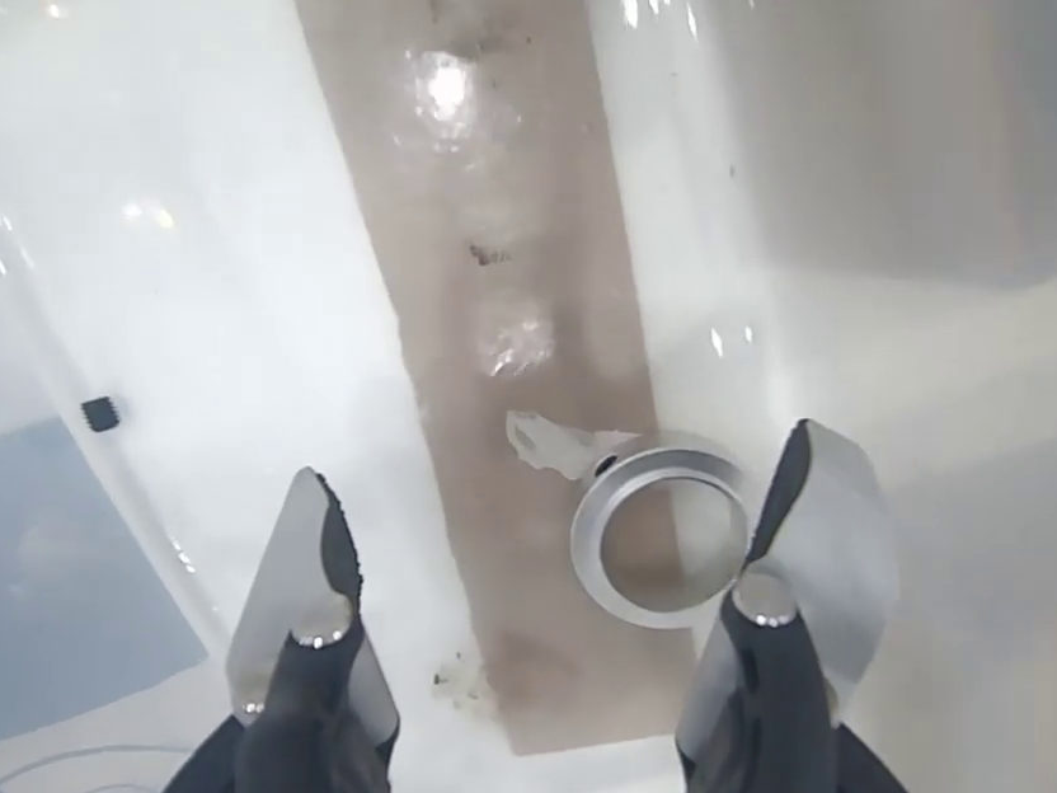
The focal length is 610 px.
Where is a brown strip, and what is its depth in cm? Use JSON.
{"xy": [447, 34], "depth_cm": 12.5}
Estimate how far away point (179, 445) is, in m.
0.159
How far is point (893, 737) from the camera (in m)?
0.170
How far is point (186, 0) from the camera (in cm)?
12.3
